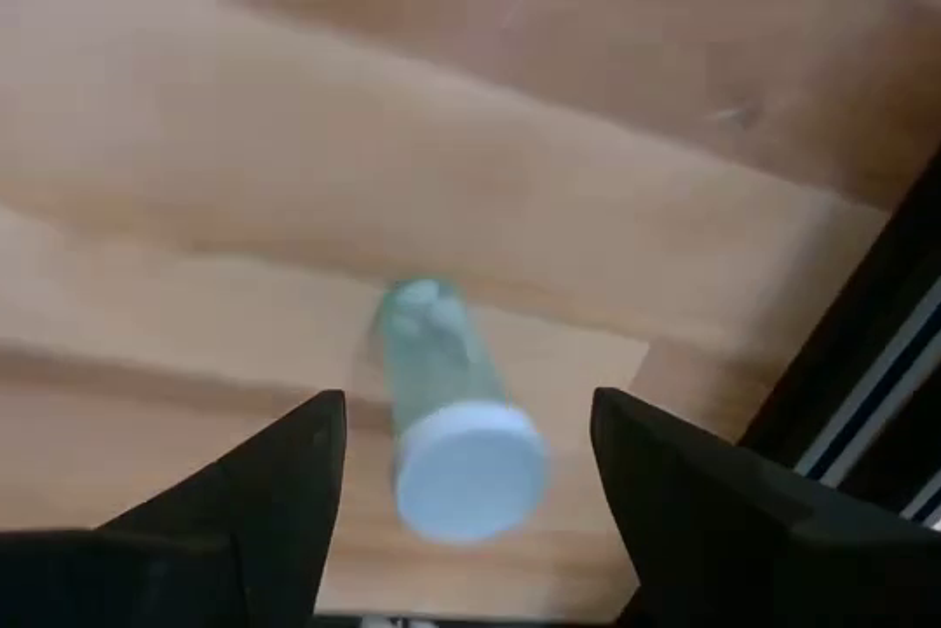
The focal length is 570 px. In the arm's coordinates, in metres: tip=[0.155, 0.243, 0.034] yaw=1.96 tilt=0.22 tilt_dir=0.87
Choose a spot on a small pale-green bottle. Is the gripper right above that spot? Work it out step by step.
Small pale-green bottle: pixel (443, 410)
Spot straight below the gripper: (478, 408)
Gap right in the picture: about -0.009 m
Gap up in the picture: about 0.010 m
Picture right, in the arm's axes = (cos(yaw), sin(yaw)) = (cos(1.96), sin(1.96)) = (-0.379, 0.925)
Picture up, in the arm's axes = (-sin(yaw), cos(yaw)) = (-0.925, -0.379)
Move = gap right * picture right + gap up * picture up = -0.009 * (-0.379, 0.925) + 0.010 * (-0.925, -0.379) = (-0.006, -0.012) m
Goal = tip + move = (0.155, 0.243) + (-0.006, -0.012) = (0.149, 0.231) m
Length of the move = sqrt((-0.006)^2 + (-0.012)^2) = 0.013 m
Lined up (within 0.02 m)? 0.013 < 0.02, so yes
